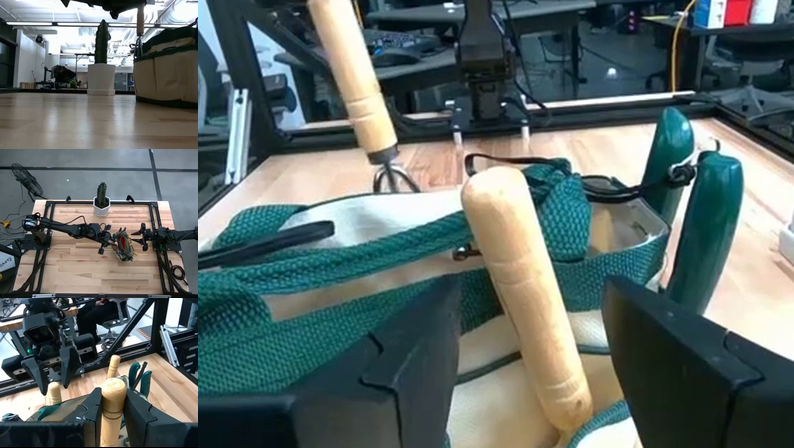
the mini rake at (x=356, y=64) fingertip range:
13 cm
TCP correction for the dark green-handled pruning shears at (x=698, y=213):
5 cm to the right; 1 cm up
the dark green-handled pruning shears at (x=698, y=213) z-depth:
14 cm
